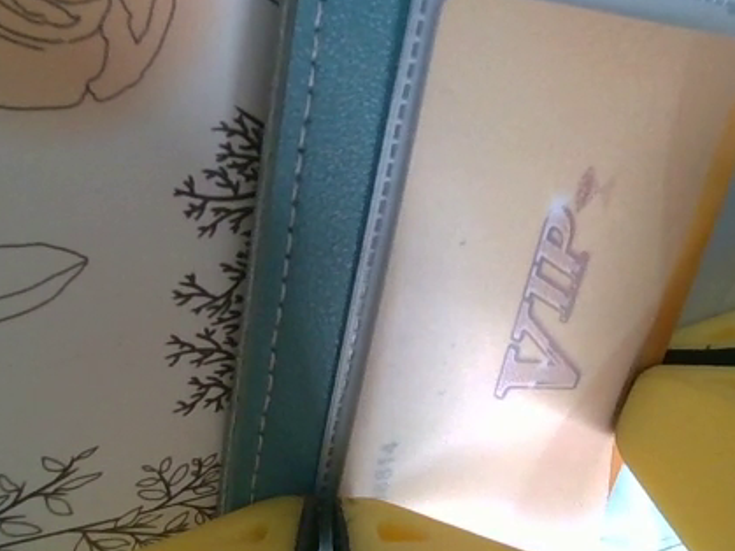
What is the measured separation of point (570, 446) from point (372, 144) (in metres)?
0.063

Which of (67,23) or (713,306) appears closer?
(67,23)

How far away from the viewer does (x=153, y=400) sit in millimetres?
77

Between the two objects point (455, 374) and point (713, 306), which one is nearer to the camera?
point (455, 374)

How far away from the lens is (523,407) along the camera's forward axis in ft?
0.329

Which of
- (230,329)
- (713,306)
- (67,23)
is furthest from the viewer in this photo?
(713,306)

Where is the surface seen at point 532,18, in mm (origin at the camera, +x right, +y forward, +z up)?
(18, 76, 28)

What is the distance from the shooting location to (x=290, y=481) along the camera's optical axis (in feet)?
0.287

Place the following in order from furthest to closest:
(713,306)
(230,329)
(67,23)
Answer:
(713,306) > (230,329) > (67,23)

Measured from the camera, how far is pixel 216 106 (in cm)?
6.9

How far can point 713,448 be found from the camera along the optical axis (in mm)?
96

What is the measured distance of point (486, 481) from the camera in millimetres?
103

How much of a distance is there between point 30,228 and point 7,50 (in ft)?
0.054

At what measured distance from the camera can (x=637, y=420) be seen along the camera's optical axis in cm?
10.9

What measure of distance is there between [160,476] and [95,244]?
3.1 cm

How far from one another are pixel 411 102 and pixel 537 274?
0.031 meters

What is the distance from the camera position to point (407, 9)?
0.070 metres

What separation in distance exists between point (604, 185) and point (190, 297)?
0.054 meters

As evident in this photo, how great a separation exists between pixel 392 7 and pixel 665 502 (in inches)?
3.19

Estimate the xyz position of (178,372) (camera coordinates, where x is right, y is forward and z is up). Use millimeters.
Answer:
(-22, 77, -11)

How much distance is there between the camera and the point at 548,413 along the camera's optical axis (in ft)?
0.339

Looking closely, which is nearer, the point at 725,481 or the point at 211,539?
the point at 211,539

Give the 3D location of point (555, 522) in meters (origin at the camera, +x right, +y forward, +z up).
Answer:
(0.032, 0.118, -0.042)
